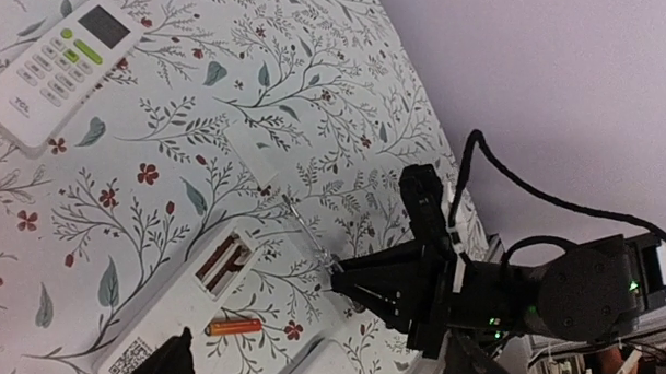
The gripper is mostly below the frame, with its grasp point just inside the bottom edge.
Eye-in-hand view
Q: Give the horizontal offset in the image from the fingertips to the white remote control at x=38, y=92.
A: For the white remote control at x=38, y=92: 180mm to the left.
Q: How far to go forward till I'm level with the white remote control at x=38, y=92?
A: 129mm along the approach axis.
